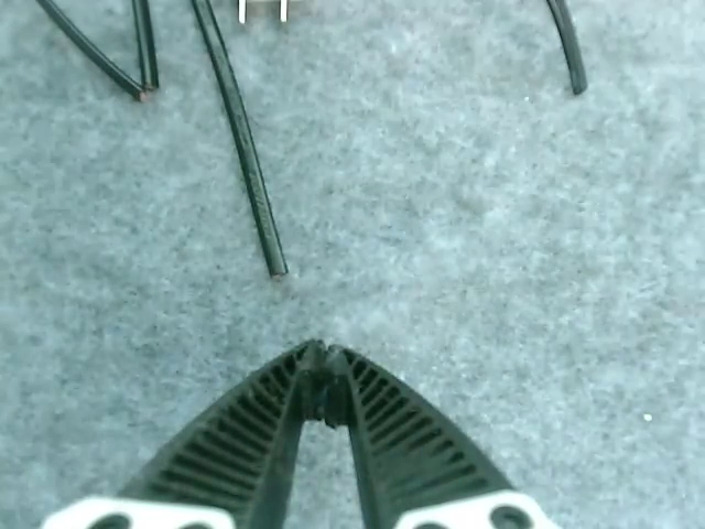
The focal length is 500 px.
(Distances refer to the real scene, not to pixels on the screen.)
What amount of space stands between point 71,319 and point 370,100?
106 millimetres

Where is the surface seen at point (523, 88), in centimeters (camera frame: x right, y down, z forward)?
(5.0, -5.5, 15.7)

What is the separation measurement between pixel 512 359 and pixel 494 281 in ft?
0.076

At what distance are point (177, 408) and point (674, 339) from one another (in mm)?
144

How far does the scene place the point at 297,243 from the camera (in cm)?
14.4

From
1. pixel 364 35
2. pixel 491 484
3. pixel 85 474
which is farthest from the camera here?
pixel 364 35

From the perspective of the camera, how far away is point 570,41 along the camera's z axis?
15.6 centimetres

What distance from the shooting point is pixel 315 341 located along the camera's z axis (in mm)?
133

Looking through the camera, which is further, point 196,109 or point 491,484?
point 196,109

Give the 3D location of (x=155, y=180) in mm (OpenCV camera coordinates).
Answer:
(-61, -25, 145)

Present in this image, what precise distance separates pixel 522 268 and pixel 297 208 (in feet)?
0.226

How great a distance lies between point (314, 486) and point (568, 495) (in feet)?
0.232

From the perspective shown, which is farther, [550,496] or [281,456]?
[550,496]

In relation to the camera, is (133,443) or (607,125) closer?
(133,443)

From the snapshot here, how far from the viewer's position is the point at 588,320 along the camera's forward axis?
0.147 m

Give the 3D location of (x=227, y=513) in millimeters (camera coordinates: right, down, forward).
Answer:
(-21, 38, 76)

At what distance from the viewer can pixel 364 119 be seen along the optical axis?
15.1cm

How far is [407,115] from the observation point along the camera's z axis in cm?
15.2

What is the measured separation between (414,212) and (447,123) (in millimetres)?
30

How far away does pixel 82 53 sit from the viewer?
150 mm

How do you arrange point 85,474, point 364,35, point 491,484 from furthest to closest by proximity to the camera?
point 364,35 > point 85,474 > point 491,484

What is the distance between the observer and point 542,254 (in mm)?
149

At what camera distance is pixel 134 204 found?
5.66 inches
